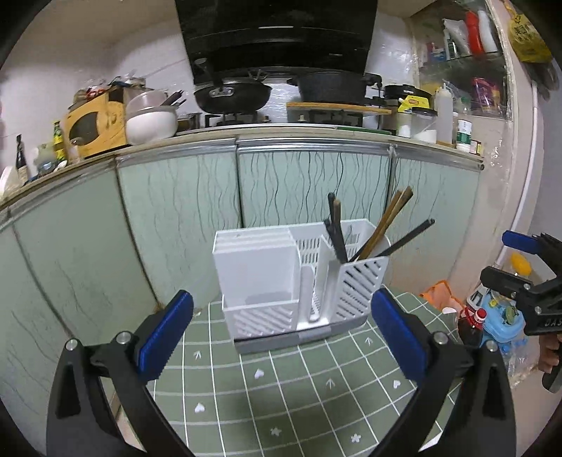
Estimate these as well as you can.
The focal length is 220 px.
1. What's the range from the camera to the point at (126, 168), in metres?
0.569 meters
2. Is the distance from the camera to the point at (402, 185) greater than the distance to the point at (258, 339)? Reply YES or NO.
YES
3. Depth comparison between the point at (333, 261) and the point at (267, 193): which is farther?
the point at (267, 193)
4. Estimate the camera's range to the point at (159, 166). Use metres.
0.572 meters
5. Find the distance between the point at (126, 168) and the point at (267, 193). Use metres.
0.496 meters
